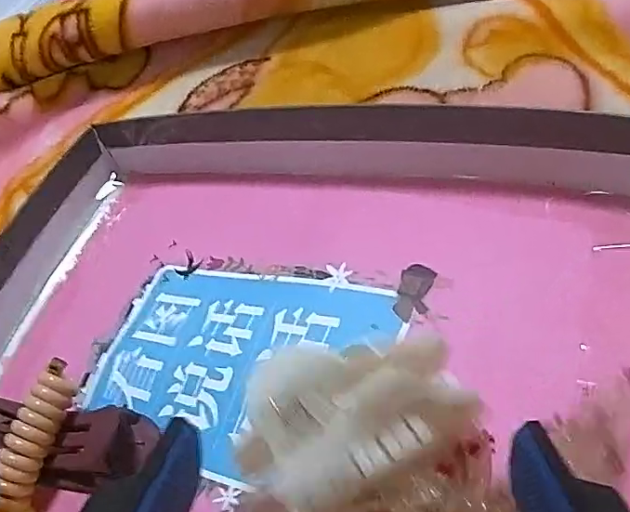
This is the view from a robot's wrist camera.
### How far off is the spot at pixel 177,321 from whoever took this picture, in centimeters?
around 23.3cm

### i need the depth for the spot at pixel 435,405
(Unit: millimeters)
around 111mm

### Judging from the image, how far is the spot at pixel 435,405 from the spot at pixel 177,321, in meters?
around 0.147m

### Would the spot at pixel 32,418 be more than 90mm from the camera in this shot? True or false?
true

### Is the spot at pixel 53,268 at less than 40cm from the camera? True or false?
true

